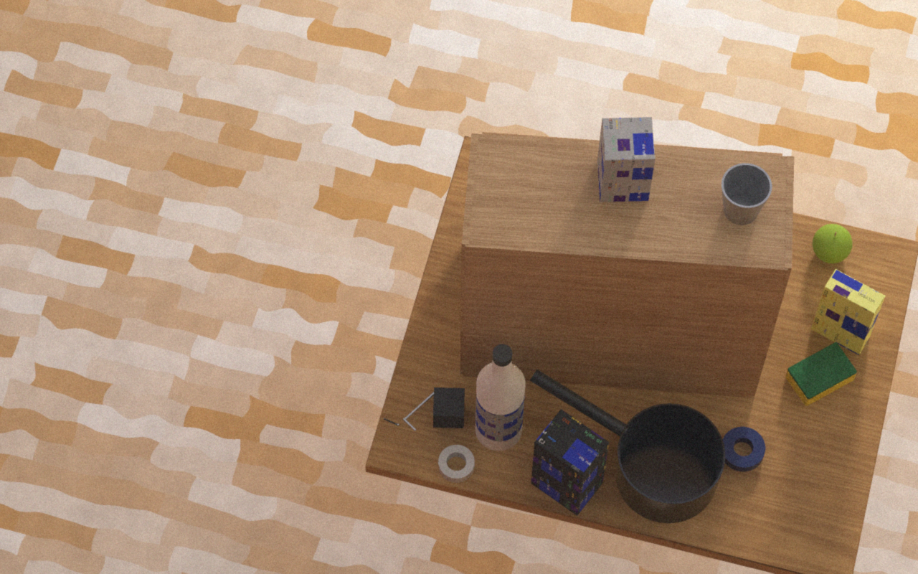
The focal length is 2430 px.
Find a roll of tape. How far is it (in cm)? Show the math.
Location: (457, 453)
Edge pixels: (456, 445), (456, 482)
Span in the image = 482 - 445 = 37 px
Real span ~ 6.1 cm
Distance = focal length * real span / span in the image = 2430 * 6.1 / 37 = 400.6 cm
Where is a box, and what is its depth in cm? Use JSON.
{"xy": [569, 462], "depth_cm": 372.4}
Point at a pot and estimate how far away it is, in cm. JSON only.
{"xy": [658, 455], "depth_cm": 391.6}
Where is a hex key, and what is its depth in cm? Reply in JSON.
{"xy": [415, 410], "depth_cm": 394.9}
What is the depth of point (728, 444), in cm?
390.8
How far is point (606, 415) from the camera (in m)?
3.841
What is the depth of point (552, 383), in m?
3.844
